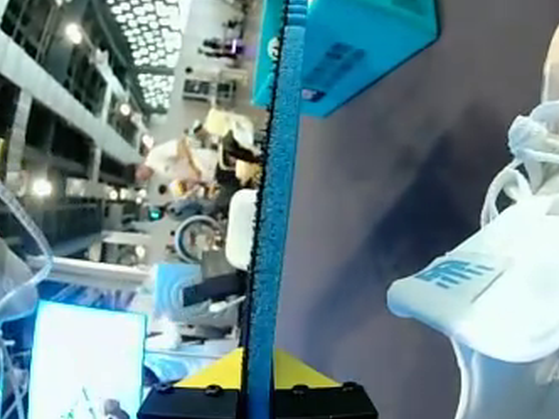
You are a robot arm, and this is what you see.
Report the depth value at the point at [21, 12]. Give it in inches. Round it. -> 173 inches
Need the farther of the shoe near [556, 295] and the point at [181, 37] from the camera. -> the point at [181, 37]
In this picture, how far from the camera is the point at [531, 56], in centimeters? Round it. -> 21 centimeters
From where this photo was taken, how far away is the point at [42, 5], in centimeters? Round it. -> 497 centimeters
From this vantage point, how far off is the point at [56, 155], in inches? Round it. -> 257 inches
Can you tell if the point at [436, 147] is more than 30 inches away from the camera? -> no
